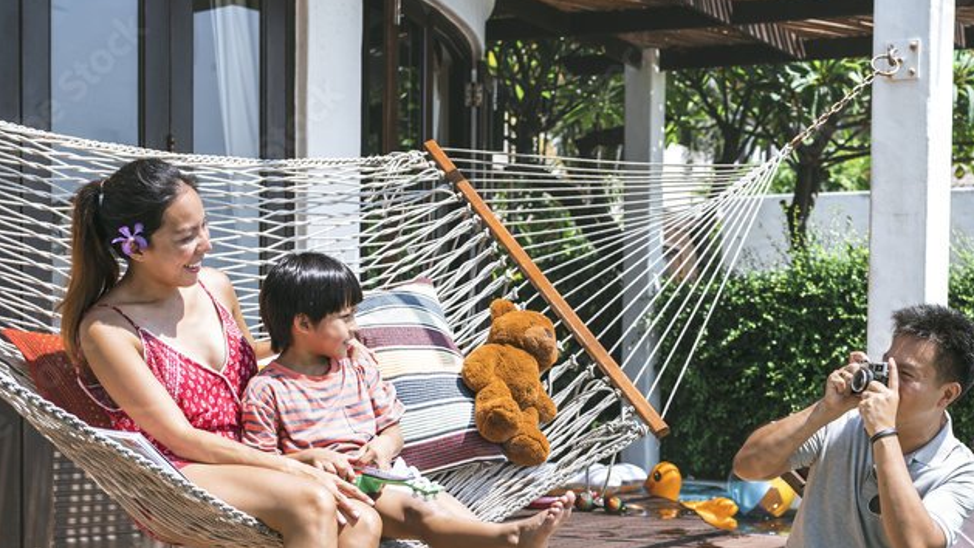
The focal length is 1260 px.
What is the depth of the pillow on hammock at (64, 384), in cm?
256.1
